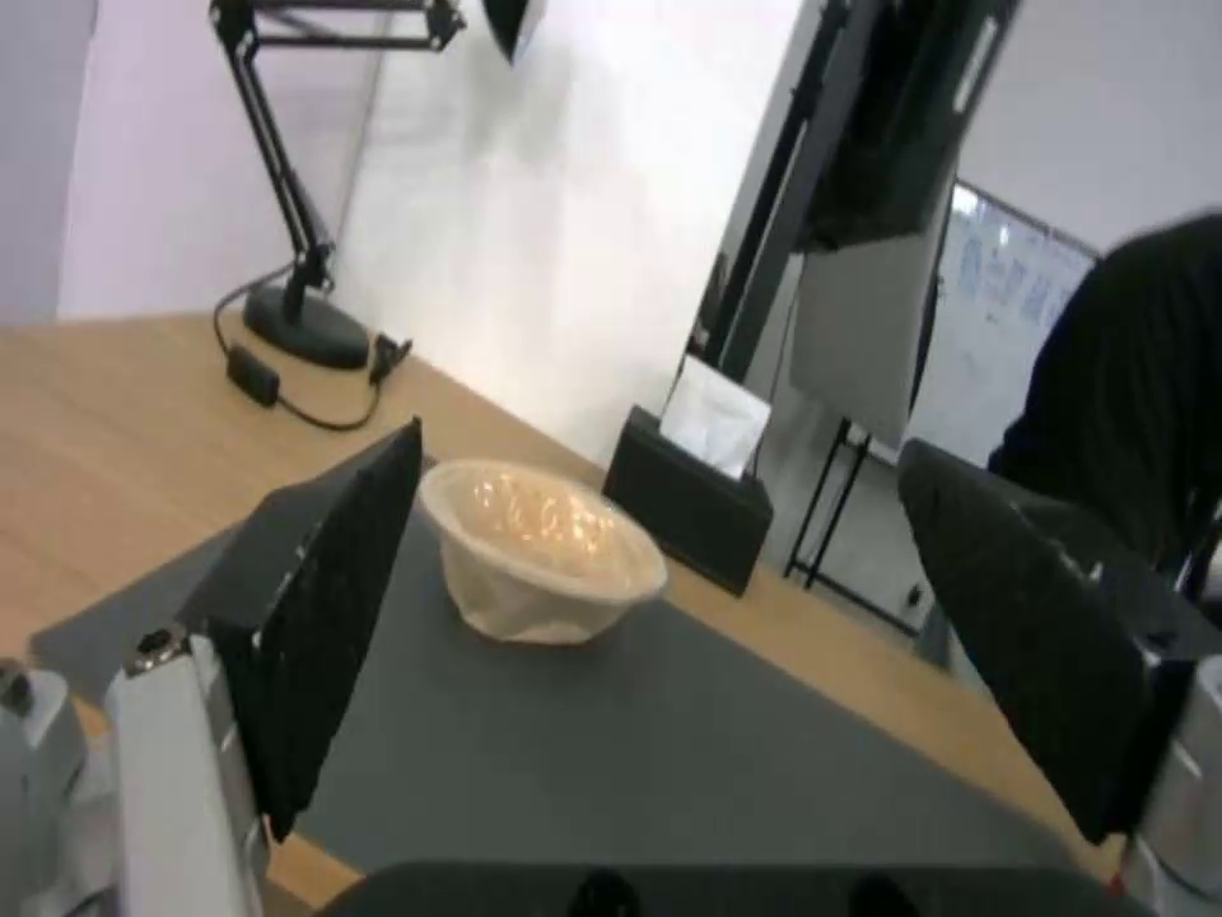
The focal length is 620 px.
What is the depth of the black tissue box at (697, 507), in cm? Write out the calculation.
Real size ≈ 19.3 cm
Opposite edges: (614, 456), (761, 546)
Size in pixels = √((761 - 614)² + (546 - 456)²) = 172 px
Depth = focal length · real size / size in pixels = 620 · 19.3 / 172 = 69.6 cm
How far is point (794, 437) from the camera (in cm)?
307.3
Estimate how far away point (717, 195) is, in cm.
82.5
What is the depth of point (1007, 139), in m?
2.693
